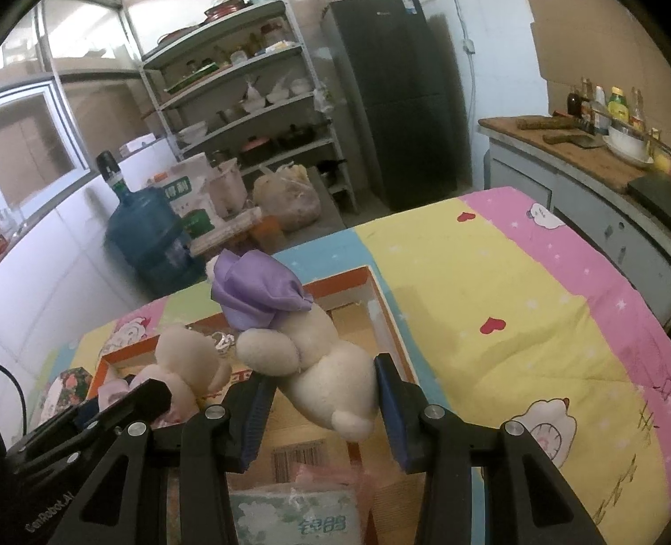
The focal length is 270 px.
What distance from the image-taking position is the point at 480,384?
13.5cm

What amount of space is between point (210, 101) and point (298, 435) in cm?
211.7

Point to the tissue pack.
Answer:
(297, 522)

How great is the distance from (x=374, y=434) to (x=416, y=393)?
0.063 m

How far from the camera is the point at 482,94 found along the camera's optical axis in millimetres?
1242

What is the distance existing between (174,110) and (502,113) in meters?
2.151

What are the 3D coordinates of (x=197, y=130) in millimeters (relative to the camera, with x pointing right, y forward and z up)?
(-890, 1441, 946)

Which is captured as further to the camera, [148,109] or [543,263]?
[148,109]

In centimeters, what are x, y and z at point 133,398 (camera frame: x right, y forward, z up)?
(-9.8, 9.5, -6.0)

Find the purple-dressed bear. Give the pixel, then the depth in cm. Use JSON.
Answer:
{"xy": [306, 340], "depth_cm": 10.2}

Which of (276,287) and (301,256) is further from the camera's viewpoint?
(301,256)

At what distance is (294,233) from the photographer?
0.928 m

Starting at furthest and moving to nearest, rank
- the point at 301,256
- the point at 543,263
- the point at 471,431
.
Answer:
1. the point at 301,256
2. the point at 543,263
3. the point at 471,431

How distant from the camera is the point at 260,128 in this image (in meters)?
1.718

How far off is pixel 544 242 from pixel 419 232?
0.128 metres

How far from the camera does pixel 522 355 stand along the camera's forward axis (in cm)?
13.6

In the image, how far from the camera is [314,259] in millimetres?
280

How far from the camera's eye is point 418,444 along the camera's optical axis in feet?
0.210

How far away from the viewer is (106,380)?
0.198 metres
